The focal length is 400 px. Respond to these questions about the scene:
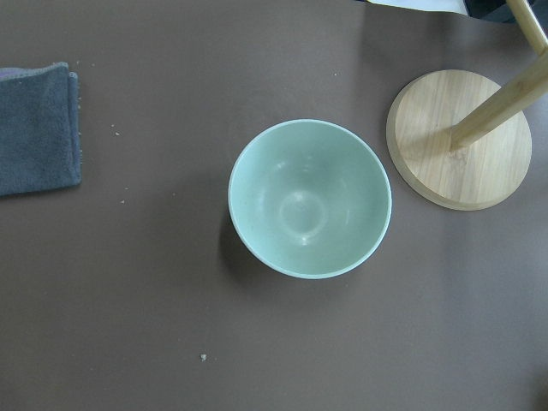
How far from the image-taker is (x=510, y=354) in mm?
360

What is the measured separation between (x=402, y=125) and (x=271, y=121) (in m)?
0.130

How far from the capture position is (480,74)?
428mm

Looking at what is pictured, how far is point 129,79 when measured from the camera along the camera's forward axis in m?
0.394

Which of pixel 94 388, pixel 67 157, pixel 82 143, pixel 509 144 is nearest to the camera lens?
pixel 94 388

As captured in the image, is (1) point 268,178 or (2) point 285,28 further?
(2) point 285,28

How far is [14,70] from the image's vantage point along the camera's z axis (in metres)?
0.377

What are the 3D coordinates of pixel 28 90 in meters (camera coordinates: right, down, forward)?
(-0.232, -0.107, 0.372)

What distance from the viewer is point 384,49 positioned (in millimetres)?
426

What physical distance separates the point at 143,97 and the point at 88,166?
86 millimetres

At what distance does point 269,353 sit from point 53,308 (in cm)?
18.9

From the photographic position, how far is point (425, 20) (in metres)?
0.439

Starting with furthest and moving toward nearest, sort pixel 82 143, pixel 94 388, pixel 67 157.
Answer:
pixel 82 143 > pixel 67 157 > pixel 94 388

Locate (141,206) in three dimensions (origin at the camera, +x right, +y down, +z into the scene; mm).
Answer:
(-123, 2, 365)

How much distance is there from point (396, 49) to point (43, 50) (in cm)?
36.4

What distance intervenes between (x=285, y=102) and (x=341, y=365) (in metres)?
0.255

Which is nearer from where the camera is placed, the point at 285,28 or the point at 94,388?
the point at 94,388

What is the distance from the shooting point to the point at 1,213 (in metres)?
0.353

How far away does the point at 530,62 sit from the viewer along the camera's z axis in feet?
1.435

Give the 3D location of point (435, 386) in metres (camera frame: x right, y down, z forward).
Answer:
(0.141, 0.161, 0.348)

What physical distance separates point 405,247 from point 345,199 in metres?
0.077

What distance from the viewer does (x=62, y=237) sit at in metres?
0.352

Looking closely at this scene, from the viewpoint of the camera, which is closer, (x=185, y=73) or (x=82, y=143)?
(x=82, y=143)
